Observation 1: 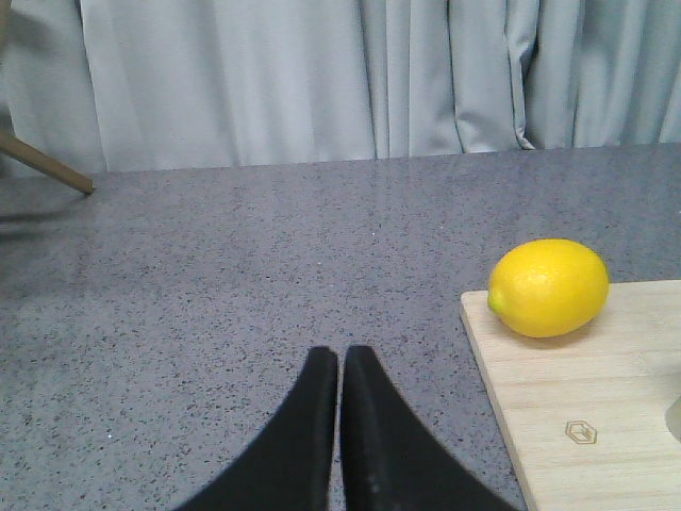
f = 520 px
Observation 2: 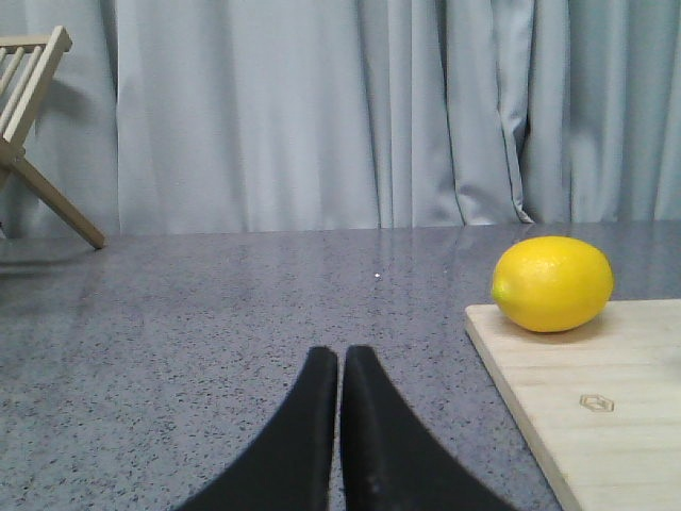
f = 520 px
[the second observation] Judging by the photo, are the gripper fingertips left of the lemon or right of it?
left
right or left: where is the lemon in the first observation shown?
right
